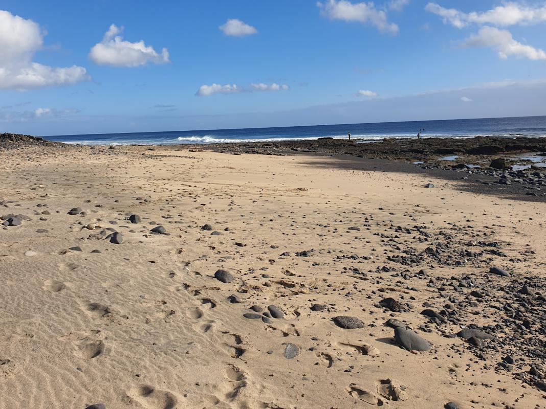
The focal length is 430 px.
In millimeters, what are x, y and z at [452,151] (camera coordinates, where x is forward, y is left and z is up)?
(30353, -12679, 3752)

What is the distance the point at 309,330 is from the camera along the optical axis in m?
3.98

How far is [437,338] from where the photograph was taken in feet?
13.1

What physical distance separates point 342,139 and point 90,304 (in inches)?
1734

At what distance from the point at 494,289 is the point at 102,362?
4481 millimetres

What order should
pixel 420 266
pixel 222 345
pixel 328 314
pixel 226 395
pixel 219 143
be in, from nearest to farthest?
pixel 226 395 → pixel 222 345 → pixel 328 314 → pixel 420 266 → pixel 219 143

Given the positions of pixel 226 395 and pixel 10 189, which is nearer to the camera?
pixel 226 395

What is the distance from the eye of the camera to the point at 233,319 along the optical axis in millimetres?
4053

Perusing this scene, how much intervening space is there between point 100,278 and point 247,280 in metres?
1.66

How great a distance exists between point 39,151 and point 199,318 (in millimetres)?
17410

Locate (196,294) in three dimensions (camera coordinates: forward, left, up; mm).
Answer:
(4547, 823, -962)

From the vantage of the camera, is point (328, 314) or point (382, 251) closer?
point (328, 314)

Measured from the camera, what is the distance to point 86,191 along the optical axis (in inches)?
400

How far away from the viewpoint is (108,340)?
11.4 ft

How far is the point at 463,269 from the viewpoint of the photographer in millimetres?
5947

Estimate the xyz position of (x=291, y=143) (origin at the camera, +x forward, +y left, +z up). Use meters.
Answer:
(43.38, -1.92, 6.17)

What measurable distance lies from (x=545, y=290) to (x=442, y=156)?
24929 millimetres

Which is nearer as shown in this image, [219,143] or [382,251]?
[382,251]

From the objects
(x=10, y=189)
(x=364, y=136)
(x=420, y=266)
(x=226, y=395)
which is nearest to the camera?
(x=226, y=395)

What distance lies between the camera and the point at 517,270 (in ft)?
19.7

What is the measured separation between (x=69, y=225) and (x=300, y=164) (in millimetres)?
15681

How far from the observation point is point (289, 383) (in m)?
3.15

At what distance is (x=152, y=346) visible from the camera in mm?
3448
